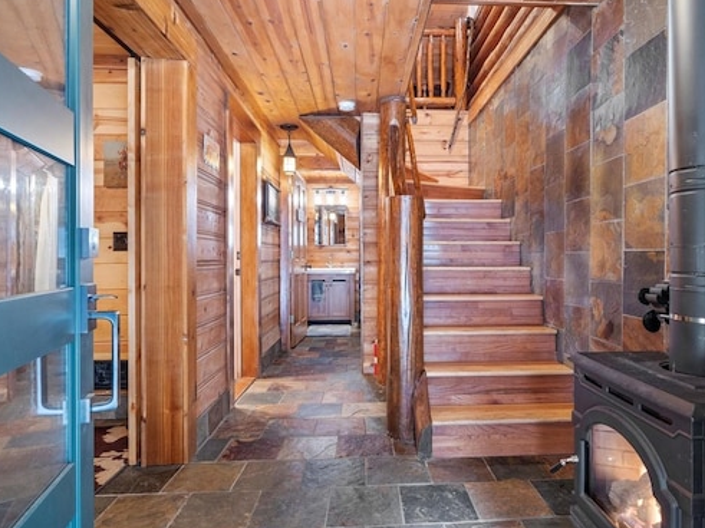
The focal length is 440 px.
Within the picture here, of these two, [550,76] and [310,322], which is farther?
[310,322]

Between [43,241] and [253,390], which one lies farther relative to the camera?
[253,390]

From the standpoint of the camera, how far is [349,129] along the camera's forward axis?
405 cm

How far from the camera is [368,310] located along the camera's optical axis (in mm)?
3974

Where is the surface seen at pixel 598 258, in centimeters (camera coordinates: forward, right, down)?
(207, 121, -2)

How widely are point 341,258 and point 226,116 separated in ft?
15.3

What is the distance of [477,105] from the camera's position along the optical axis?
168 inches

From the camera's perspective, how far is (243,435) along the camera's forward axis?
8.95 ft

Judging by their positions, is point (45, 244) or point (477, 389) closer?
point (45, 244)

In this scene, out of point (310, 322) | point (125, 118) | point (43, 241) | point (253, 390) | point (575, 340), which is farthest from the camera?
point (310, 322)

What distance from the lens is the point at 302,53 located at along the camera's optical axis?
2701mm

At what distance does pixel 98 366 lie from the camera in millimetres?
3125

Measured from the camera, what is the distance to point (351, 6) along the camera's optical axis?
2.15m

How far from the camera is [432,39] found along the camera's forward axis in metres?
5.29

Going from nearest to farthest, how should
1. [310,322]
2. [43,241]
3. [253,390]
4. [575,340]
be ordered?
[43,241], [575,340], [253,390], [310,322]

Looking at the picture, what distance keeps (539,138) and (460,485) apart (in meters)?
2.13

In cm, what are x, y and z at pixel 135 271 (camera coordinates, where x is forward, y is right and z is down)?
(231, -106, 4)

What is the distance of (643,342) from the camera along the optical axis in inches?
67.1

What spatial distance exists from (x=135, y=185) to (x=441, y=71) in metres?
3.99

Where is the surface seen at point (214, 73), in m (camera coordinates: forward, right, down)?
(2.76, -0.83, -1.16)

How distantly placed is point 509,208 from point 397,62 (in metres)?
1.46

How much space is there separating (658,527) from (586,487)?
0.35m

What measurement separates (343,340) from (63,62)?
4.86m
